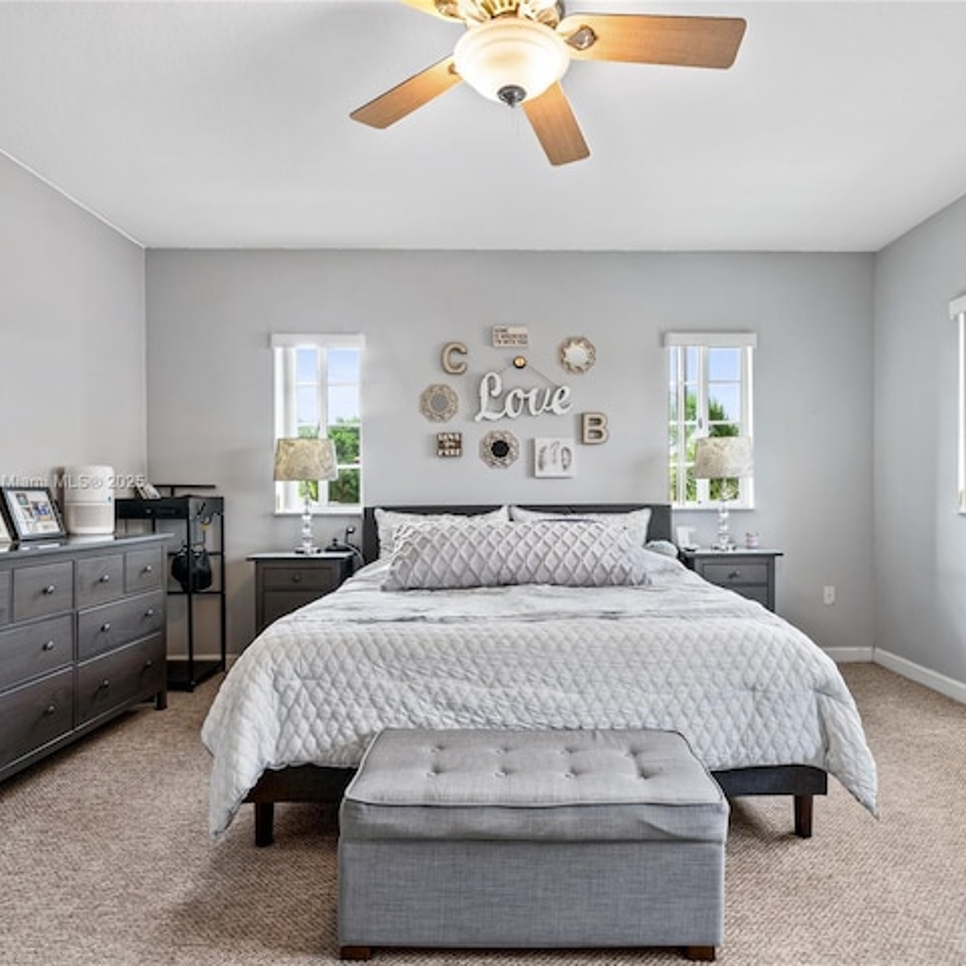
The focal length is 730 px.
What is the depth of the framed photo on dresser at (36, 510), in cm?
326.0
